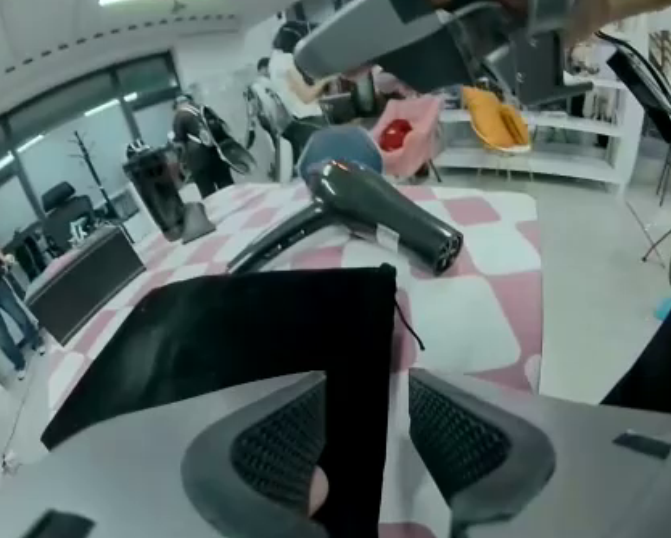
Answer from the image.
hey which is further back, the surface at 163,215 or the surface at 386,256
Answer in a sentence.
In terms of distance to the camera, between the surface at 163,215 and the surface at 386,256 the larger belongs to the surface at 163,215.

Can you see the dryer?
yes

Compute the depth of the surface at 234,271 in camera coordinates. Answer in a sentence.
Measured from the camera, the surface at 234,271 is 28.3 centimeters away.

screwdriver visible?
no

